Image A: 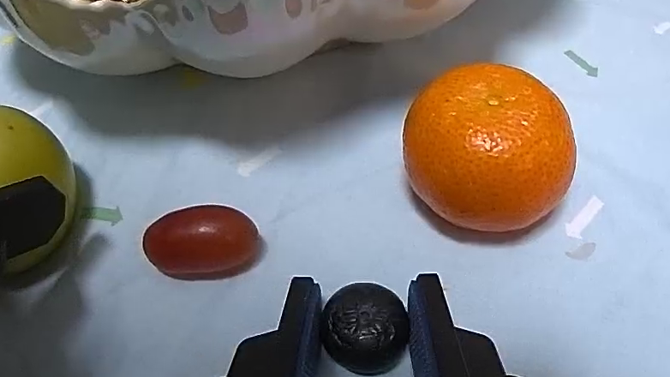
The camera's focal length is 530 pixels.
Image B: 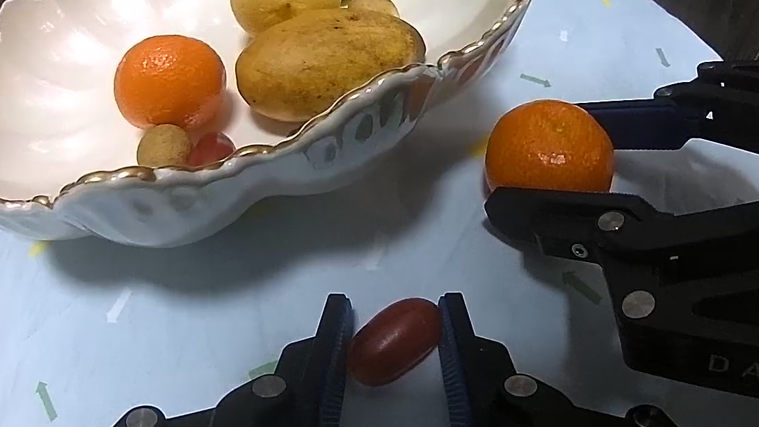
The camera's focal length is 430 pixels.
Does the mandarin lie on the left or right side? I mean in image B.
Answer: left
